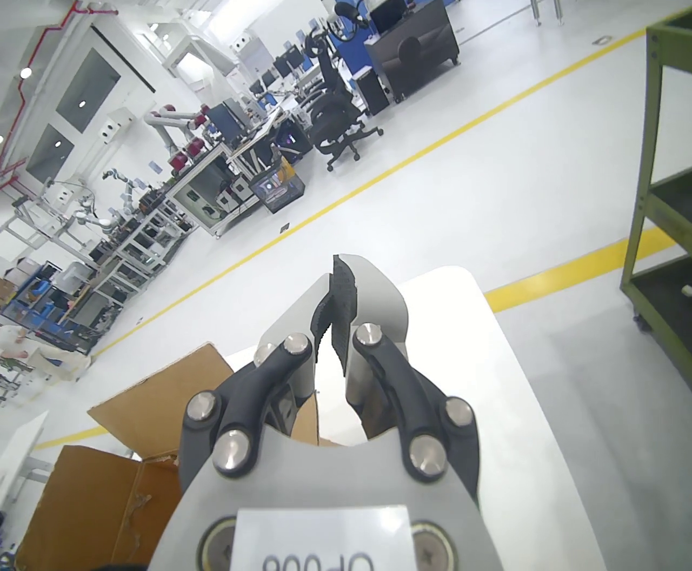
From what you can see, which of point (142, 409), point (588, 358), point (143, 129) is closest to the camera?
point (142, 409)

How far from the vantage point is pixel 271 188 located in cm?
282.4

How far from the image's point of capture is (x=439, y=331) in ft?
1.358

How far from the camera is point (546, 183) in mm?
1177

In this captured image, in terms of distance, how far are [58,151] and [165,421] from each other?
7531 mm

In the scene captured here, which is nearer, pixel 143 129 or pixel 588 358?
pixel 588 358

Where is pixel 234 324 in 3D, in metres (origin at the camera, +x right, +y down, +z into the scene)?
(-0.784, 0.359, 2.041)

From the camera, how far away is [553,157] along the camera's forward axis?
4.051 ft

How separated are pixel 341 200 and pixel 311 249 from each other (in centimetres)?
53.9

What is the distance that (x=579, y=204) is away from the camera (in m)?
1.020

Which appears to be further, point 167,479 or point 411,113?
point 411,113

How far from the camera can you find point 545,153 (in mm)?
1283

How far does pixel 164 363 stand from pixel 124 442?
2392 mm

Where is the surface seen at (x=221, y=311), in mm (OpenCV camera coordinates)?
(-1001, 294, 2295)

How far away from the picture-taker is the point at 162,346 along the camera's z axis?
2.619m

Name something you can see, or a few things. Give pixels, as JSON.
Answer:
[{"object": "green cart", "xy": [672, 217]}]

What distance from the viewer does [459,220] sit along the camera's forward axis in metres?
1.353

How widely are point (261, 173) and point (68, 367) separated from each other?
4.485 m
